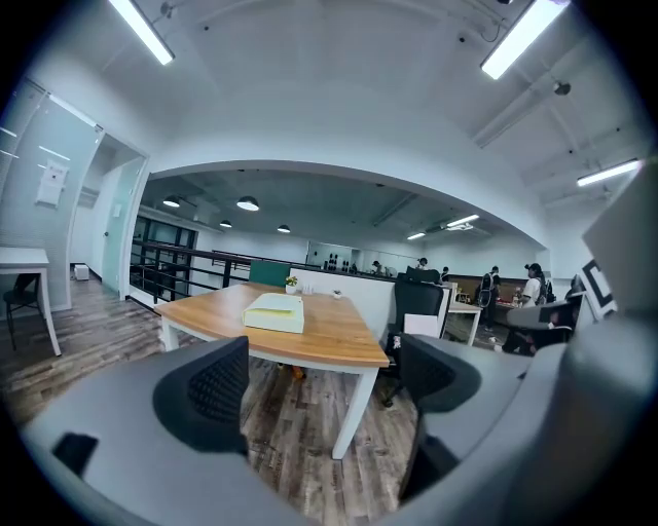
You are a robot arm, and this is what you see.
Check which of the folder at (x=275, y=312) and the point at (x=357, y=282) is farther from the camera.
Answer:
The point at (x=357, y=282).
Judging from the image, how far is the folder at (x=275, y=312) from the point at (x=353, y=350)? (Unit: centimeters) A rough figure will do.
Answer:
Roughly 33 cm.
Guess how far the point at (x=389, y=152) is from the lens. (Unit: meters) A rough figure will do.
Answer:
Roughly 1.53 m.
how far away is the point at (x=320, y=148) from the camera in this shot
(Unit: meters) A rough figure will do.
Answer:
Roughly 1.53 m.
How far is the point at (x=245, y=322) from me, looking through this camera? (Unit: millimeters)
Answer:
Roughly 548 mm.
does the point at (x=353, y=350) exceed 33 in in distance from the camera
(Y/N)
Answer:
N.
